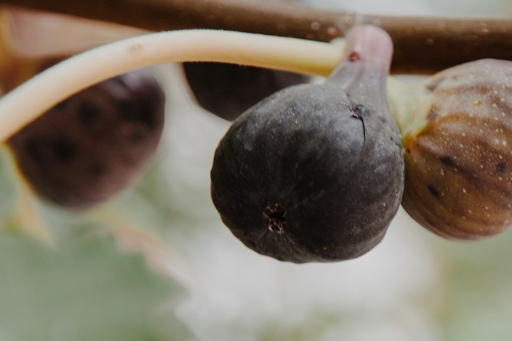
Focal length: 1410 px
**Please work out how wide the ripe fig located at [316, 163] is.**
approx. 4 cm

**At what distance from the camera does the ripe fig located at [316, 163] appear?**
approx. 28 cm

